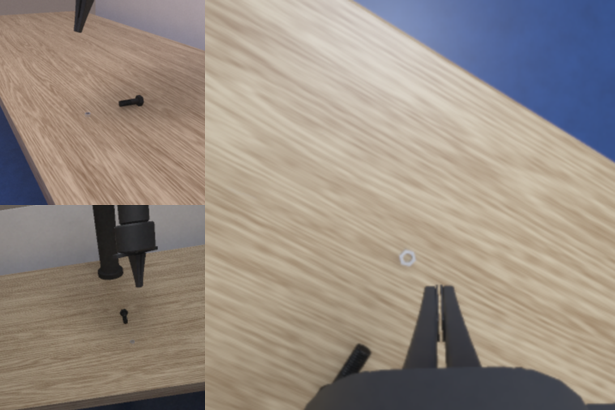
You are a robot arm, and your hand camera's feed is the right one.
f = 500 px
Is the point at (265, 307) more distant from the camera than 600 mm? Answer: No
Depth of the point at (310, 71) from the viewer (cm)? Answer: 30.5
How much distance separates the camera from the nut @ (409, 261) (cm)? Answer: 32.8
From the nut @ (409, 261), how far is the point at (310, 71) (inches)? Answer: 5.3
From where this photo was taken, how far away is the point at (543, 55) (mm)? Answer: 987
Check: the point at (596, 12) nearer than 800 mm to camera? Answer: No
